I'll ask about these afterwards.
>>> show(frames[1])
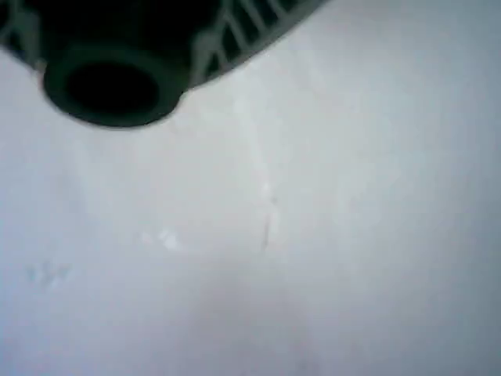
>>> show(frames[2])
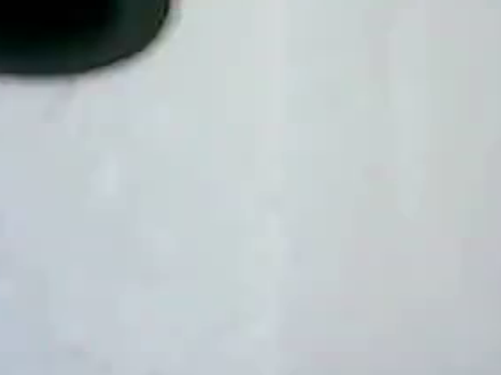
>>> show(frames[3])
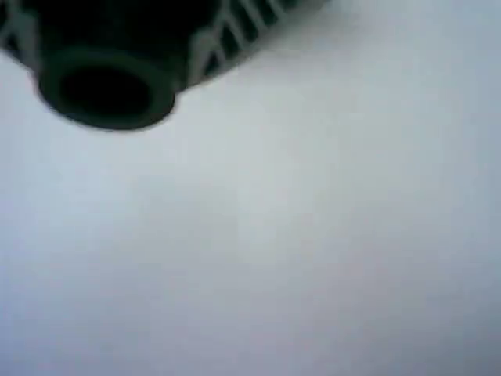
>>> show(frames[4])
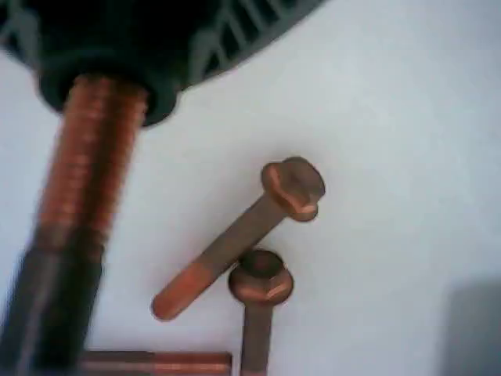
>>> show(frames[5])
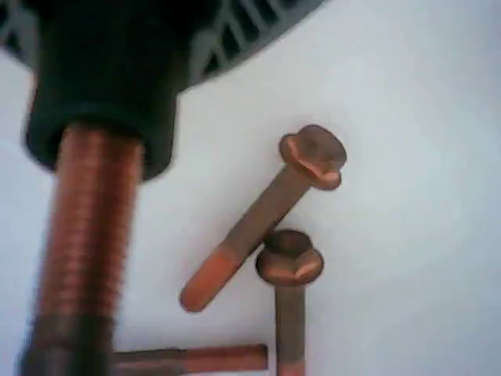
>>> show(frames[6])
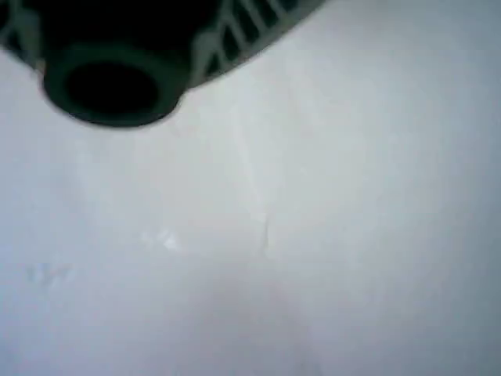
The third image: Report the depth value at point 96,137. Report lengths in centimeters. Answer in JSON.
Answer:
{"answer_cm": 18.2}
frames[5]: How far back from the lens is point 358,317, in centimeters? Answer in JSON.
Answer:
{"answer_cm": 19.4}
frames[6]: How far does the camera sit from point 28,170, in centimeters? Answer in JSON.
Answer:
{"answer_cm": 21.8}
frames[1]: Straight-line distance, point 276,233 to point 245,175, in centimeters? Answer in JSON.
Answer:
{"answer_cm": 4.3}
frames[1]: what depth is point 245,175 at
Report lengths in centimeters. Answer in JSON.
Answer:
{"answer_cm": 21.6}
